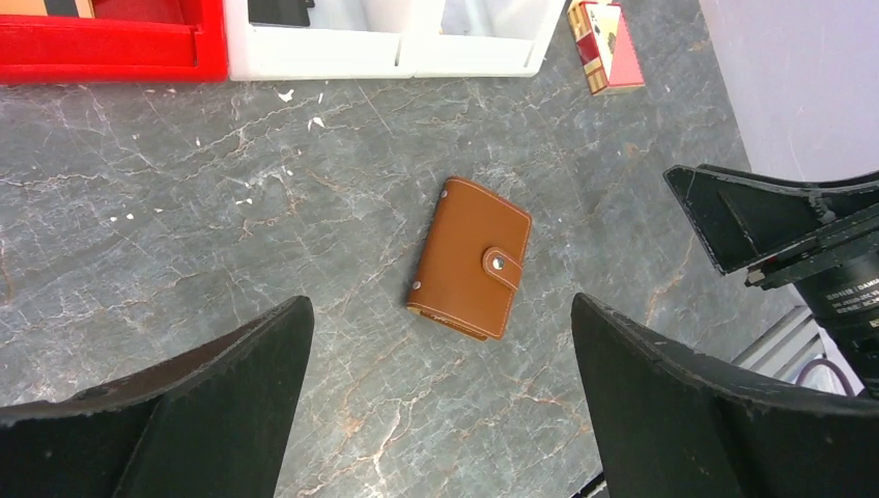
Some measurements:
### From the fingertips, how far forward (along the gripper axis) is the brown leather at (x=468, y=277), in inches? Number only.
4.2

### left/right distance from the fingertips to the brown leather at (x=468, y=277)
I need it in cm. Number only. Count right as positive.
+1.8

